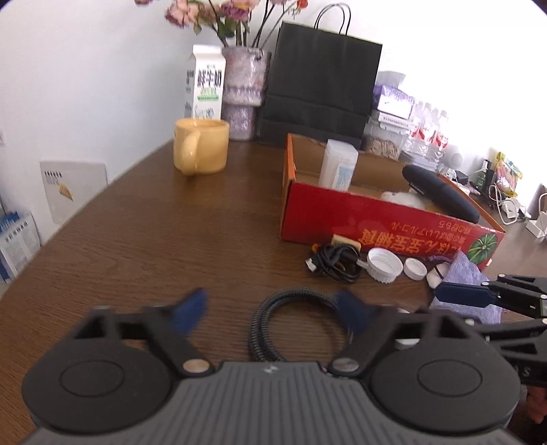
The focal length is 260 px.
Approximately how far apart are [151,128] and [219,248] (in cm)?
65.4

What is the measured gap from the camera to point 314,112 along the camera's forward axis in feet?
1.885

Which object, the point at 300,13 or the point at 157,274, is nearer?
the point at 157,274

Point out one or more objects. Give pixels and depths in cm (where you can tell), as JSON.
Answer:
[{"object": "coiled black braided cable", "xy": [269, 325]}, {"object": "yellow mug", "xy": [200, 147], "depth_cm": 37.9}]

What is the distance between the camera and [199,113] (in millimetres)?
526

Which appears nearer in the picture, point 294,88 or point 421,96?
point 294,88

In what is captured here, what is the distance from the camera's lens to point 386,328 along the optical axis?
2.99 inches

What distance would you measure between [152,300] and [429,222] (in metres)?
0.292

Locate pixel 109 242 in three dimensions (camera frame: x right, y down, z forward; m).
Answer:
(-0.171, 0.015, 0.231)

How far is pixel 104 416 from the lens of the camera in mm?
34

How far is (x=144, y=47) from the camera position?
56.1 cm

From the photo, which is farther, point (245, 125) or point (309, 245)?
point (245, 125)

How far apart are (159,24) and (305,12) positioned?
43.0 cm

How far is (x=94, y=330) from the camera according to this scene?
0.238ft

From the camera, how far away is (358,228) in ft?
0.867

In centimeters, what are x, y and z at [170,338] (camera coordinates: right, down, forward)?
(-3.2, 3.5, 7.2)

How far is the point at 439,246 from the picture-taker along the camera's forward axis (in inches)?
10.65

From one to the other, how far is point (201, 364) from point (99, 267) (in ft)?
0.658
